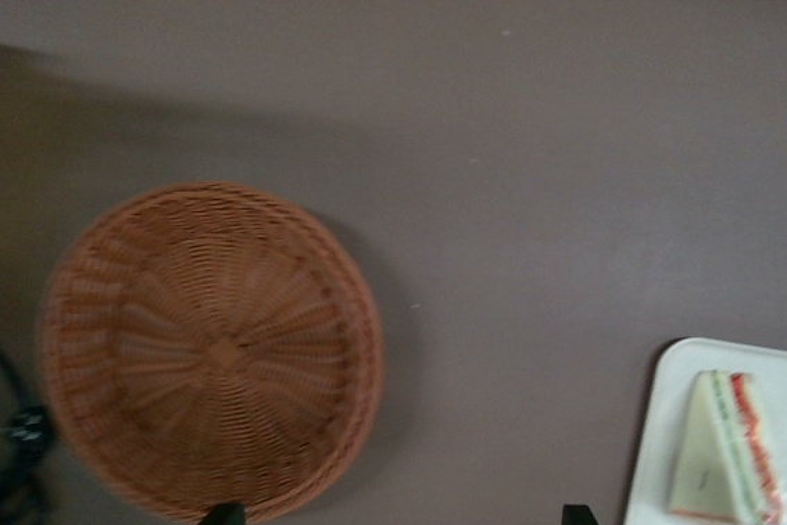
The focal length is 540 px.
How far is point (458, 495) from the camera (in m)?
0.518
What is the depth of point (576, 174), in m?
0.485
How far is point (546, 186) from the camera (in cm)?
48.7
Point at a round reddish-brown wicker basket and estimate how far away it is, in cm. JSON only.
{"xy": [211, 339], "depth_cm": 49.1}
